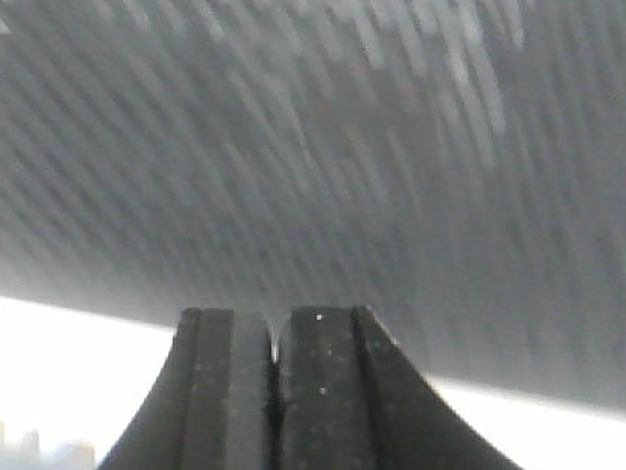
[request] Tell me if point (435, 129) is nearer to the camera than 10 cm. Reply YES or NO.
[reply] NO
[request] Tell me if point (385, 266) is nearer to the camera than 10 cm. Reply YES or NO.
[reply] NO
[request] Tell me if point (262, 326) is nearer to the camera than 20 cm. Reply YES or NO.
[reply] YES
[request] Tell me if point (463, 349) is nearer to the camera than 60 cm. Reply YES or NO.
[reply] YES
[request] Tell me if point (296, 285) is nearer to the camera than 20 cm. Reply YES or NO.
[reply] NO
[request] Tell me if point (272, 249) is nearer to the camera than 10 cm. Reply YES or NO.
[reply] NO
